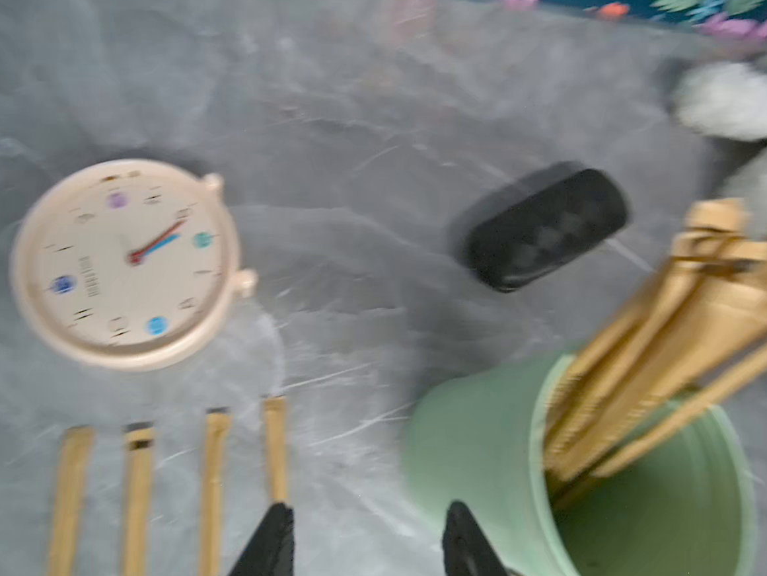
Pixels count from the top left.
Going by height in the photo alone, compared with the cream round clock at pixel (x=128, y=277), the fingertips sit lower.
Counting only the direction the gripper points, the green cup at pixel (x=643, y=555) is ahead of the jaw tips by 7cm.
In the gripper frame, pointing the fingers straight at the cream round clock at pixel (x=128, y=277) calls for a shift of 15cm to the left and 4cm down.
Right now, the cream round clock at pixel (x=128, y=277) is 24cm from the gripper tips.
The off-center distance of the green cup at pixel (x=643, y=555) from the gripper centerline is 13cm to the right.
